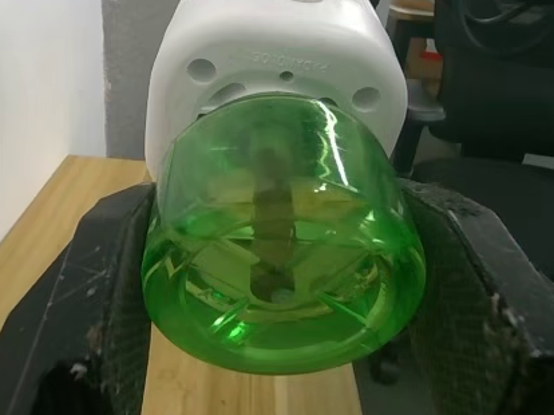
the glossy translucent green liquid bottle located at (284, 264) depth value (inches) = 3
